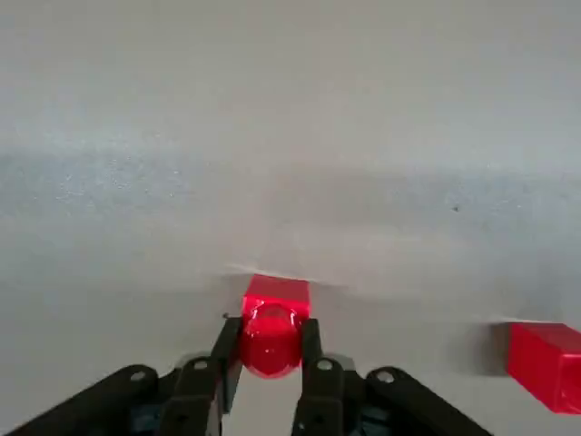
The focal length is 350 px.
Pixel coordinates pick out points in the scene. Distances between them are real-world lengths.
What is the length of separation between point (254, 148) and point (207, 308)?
0.296ft

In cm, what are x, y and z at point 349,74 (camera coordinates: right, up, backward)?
(2.9, 7.6, -18.0)

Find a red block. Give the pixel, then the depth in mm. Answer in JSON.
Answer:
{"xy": [272, 331], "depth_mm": 144}

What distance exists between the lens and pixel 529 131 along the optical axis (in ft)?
0.605

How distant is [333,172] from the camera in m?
0.186

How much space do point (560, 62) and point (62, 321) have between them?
30.0cm

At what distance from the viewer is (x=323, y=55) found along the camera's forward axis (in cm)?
17.9

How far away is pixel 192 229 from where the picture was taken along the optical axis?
0.188 m

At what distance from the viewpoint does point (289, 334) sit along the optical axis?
14.5 cm

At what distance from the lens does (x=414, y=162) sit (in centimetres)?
18.6

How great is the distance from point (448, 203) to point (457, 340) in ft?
0.254

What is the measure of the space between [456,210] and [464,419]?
12.6 centimetres

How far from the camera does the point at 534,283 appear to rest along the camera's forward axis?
194 millimetres

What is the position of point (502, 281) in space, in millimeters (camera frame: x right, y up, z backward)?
(116, -32, -193)

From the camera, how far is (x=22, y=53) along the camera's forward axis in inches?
7.00
